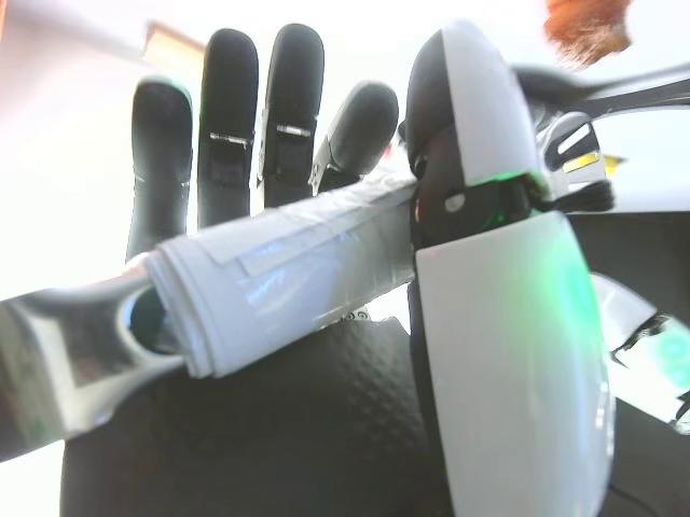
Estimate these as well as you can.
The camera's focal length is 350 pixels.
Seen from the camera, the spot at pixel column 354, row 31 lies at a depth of 9 in.
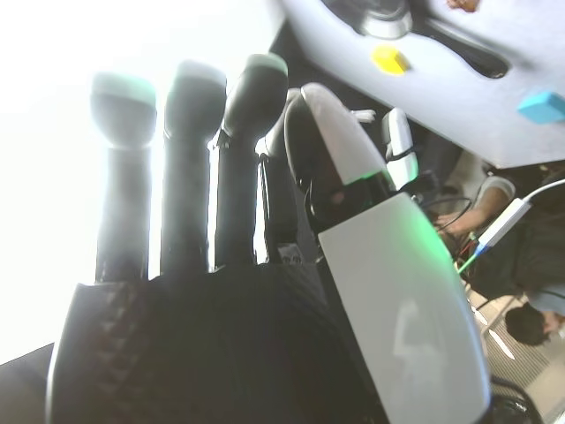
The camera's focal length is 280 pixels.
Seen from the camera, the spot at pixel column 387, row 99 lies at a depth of 27 in.
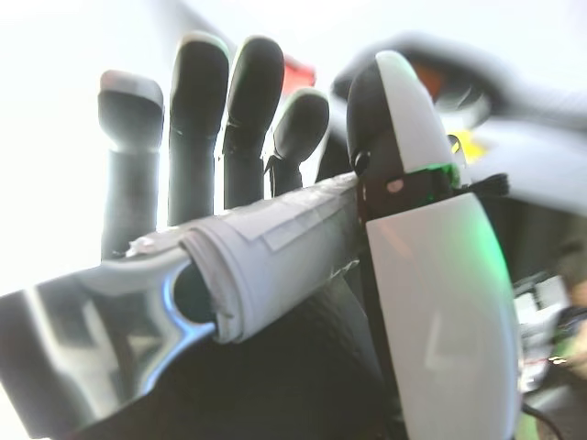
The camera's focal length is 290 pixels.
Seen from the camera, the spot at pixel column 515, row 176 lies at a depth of 18 in.
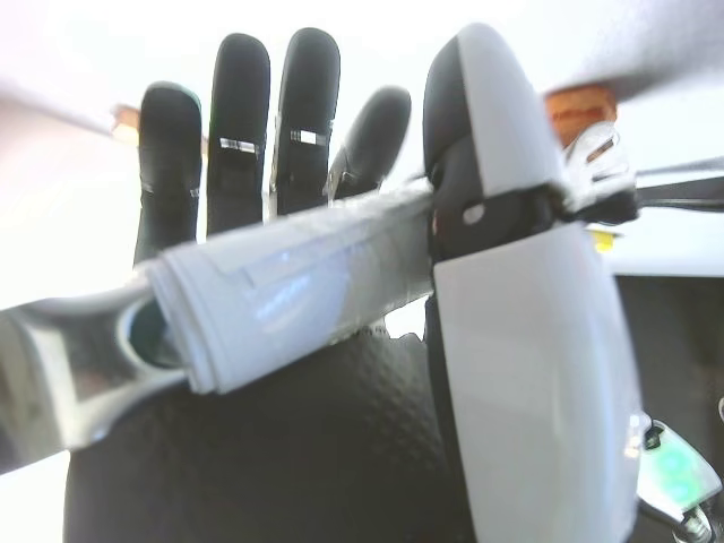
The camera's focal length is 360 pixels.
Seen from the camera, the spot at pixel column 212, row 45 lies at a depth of 7 in.
